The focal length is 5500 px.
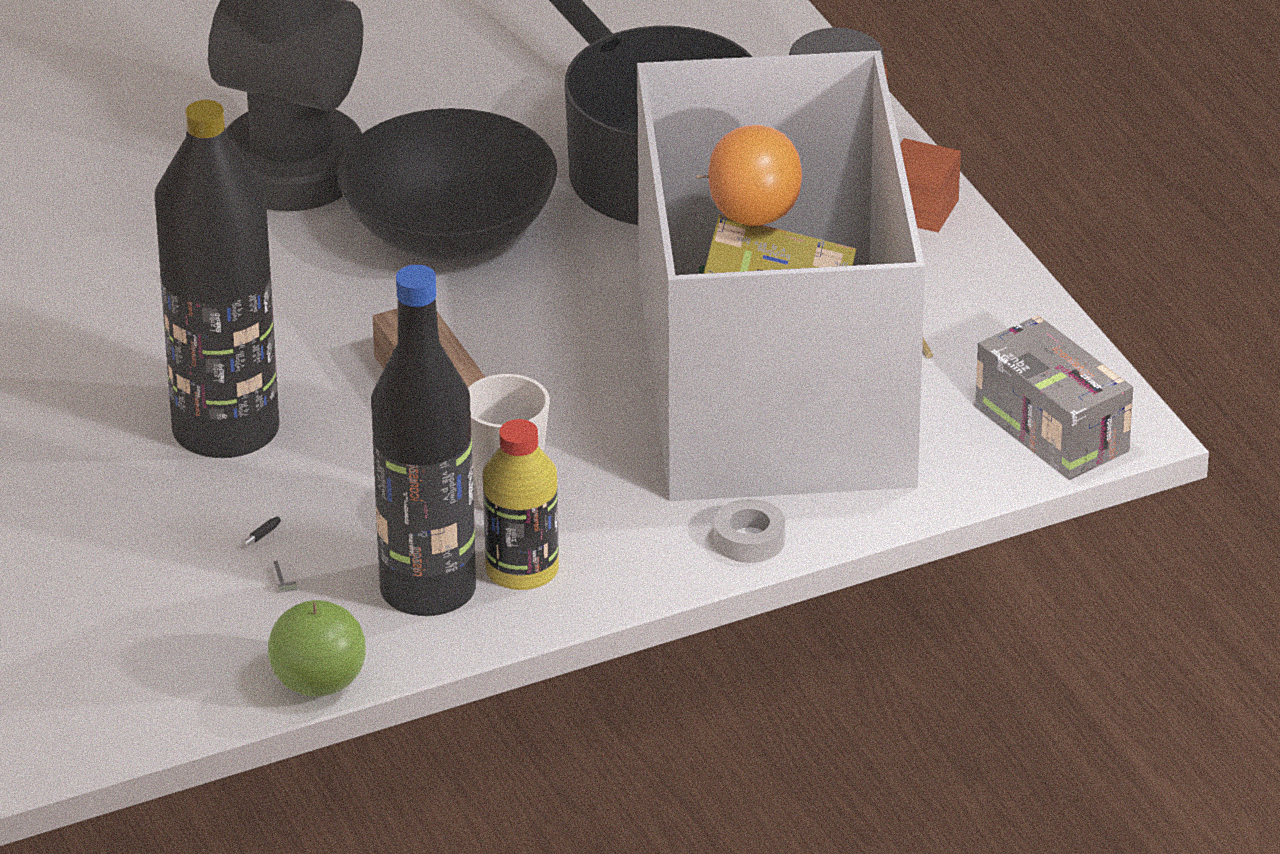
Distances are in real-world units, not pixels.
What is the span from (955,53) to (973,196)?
4.794ft

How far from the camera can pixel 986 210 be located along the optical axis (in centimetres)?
471.0

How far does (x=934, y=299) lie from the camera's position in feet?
15.124

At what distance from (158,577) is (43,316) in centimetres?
36.4

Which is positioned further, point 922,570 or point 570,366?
point 922,570

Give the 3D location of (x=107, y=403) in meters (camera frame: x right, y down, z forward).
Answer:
(-0.436, -0.019, 4.505)

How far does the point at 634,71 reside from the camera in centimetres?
478.6

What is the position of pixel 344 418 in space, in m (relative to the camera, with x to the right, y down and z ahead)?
(-0.241, -0.007, 4.487)

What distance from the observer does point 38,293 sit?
182.08 inches

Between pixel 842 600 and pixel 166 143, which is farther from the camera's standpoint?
pixel 842 600

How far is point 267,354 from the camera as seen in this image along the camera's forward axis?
14.476ft

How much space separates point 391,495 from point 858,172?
1.896 ft

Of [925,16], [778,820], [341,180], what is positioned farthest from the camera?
[925,16]

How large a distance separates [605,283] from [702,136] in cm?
16.9

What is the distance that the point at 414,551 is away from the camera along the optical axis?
424.9cm

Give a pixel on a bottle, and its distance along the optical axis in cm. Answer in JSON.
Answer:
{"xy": [423, 463], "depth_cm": 419.5}

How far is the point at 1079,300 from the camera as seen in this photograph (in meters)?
5.802

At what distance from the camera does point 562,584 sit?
169.99 inches
